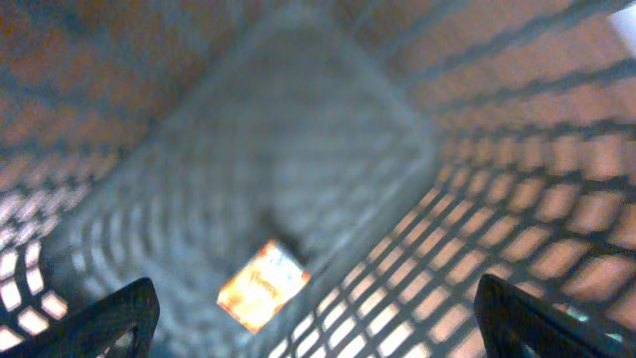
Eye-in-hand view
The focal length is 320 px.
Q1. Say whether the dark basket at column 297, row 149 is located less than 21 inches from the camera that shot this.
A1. yep

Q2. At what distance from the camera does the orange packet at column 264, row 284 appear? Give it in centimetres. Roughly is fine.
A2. 33 centimetres

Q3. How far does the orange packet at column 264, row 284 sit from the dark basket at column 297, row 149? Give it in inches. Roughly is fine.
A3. 6 inches

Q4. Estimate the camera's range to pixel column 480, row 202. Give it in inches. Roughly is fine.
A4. 10 inches

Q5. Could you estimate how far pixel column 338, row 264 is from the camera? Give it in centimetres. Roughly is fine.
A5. 35 centimetres

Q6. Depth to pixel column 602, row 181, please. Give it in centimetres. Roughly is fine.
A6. 18 centimetres

